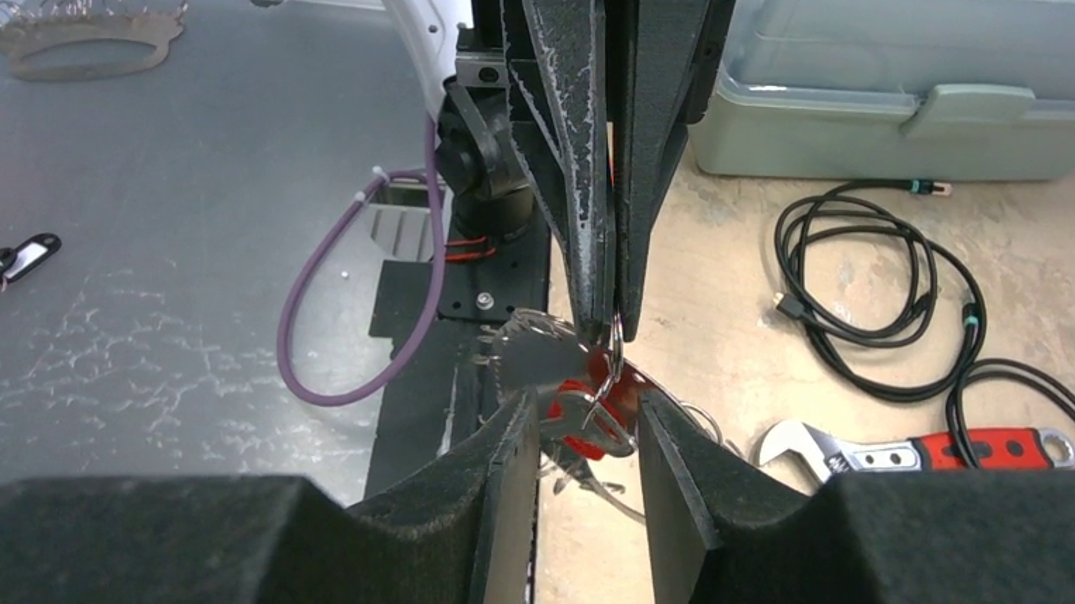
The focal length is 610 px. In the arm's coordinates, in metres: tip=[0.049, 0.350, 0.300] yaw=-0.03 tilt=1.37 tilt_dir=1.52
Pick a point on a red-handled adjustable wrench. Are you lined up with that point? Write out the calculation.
Red-handled adjustable wrench: pixel (1009, 448)
Going straight down, the gripper lands at: (588, 382)
Gap right in the picture ≈ 0.349 m
Gap up in the picture ≈ 0.073 m, after correcting for the viewing angle (in raw pixels, the point is below the landing spot)
Picture right, in the arm's axes = (cos(yaw), sin(yaw)) = (cos(-0.03), sin(-0.03)) = (1.000, -0.030)
Picture up, in the arm's axes = (-sin(yaw), cos(yaw)) = (0.030, 1.000)
Move = gap right × picture right + gap up × picture up = 0.349 × (1.000, -0.030) + 0.073 × (0.030, 1.000) = (0.351, 0.063) m
Target = tip + move = (0.049, 0.350) + (0.351, 0.063) = (0.400, 0.413) m
Distance to move = √(0.351² + 0.063²) = 0.357 m
Lined up (within 0.02 m)? 0.357 ≥ 0.02, so no
